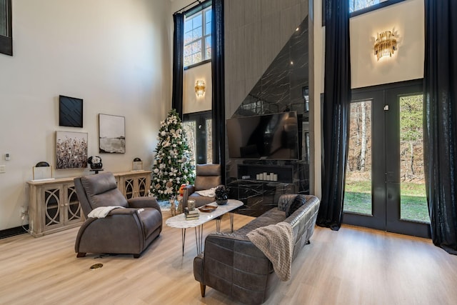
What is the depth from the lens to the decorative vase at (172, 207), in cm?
477.7
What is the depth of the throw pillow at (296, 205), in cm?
292.0
